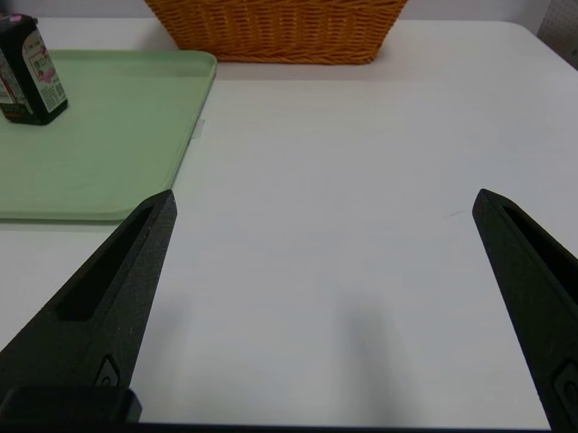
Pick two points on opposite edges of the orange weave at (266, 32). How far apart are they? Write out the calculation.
Physical size ≈ 23.7 cm
Edges: (168, 32), (388, 32)
Apparent size = 388 - 168 = 220 px
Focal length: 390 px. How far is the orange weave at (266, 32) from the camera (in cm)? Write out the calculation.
Depth = focal length * physical size / apparent size = 390 * 23.7 / 220 = 42.0 cm
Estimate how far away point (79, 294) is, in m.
0.080
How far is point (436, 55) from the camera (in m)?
0.469
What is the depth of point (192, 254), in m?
0.241
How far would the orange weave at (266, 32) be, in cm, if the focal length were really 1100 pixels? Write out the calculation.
Depth = focal length * physical size / apparent size = 1100 * 23.7 / 220 = 118.5 cm
